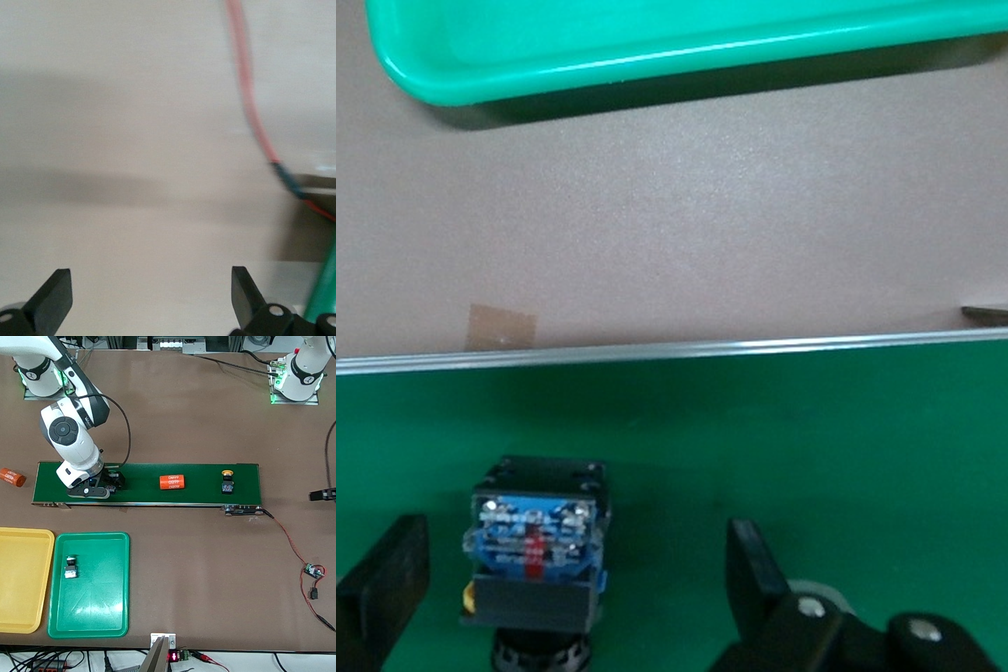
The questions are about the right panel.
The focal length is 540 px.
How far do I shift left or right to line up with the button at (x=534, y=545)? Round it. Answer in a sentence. The arm's lateral step to align the jaws with the button at (x=534, y=545) is 1 cm to the left.
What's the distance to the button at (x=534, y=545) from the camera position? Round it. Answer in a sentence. The button at (x=534, y=545) is at a depth of 14 cm.
